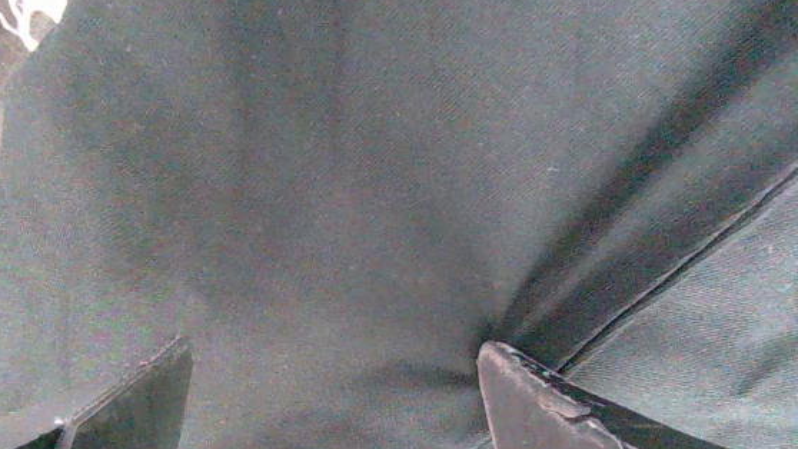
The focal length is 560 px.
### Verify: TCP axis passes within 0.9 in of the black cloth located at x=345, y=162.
no

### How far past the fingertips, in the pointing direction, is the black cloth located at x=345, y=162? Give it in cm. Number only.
2.3

